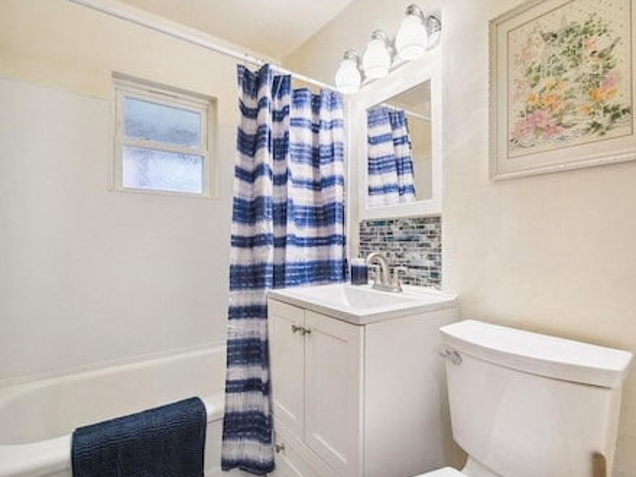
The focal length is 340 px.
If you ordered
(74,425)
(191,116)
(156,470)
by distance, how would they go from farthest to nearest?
(191,116) > (74,425) > (156,470)

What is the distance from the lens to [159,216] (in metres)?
2.20

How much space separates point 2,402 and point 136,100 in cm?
172

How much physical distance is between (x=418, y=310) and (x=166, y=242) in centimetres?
169

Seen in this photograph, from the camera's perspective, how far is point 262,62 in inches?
67.8

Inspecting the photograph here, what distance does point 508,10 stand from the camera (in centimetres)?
112

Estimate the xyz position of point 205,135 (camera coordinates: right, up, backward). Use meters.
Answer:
(-0.74, 0.70, -2.42)

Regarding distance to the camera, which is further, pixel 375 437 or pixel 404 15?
pixel 404 15

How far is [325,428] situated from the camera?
116cm

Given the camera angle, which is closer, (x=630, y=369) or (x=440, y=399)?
(x=630, y=369)

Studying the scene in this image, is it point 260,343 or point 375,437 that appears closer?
point 375,437

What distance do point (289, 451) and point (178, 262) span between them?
4.44 ft

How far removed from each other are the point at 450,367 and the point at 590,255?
0.52m

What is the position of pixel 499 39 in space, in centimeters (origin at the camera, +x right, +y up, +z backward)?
(63, 68, -114)

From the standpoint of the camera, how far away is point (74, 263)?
1.97 m

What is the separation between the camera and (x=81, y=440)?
128 cm

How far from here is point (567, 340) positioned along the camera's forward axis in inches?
36.2

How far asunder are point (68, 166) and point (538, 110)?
7.29 ft

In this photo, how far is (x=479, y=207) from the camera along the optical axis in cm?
120

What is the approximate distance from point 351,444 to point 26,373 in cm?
177

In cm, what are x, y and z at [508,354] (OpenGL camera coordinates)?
(49, -30, -82)

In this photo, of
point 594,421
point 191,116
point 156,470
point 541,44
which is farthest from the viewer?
point 191,116

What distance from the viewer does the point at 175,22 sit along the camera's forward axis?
2210mm
